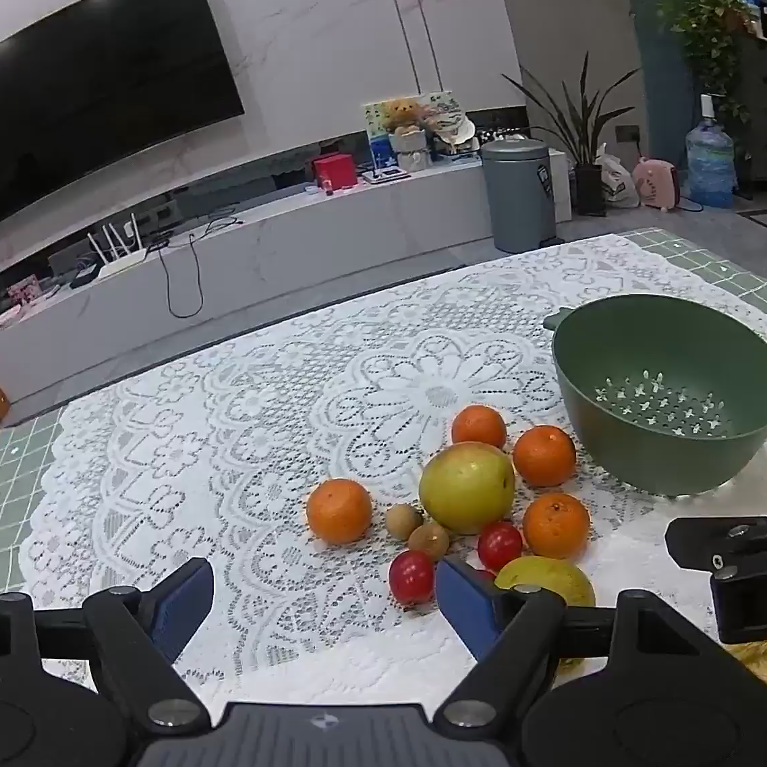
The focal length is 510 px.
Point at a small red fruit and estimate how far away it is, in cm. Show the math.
Pixel: (413, 569)
Edges: (411, 550), (411, 605)
Span in the image = 605 - 550 = 55 px
Real span ≈ 3.4 cm
Depth = focal length * real span / span in the image = 510 * 3.4 / 55 = 31.5 cm
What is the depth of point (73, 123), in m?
1.382
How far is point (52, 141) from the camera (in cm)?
140.0
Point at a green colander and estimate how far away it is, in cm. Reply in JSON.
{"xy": [671, 393], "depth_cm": 37.8}
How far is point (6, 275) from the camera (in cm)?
178.6
